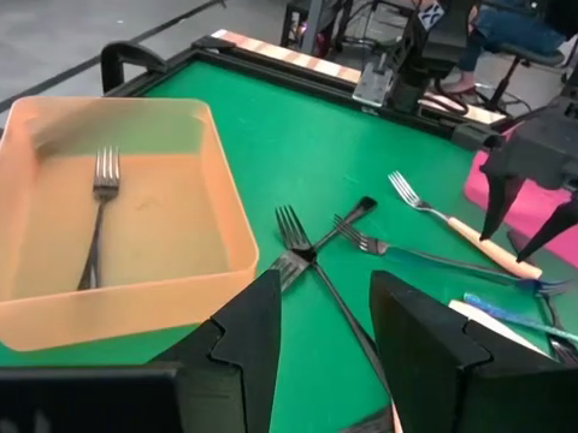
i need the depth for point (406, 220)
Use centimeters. 45.5 cm
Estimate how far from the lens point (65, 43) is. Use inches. 98.2 in
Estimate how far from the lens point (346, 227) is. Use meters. 0.422 m
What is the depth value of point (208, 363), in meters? 0.058 m
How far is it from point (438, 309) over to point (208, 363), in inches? 1.9 in
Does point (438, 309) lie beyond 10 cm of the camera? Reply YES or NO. NO
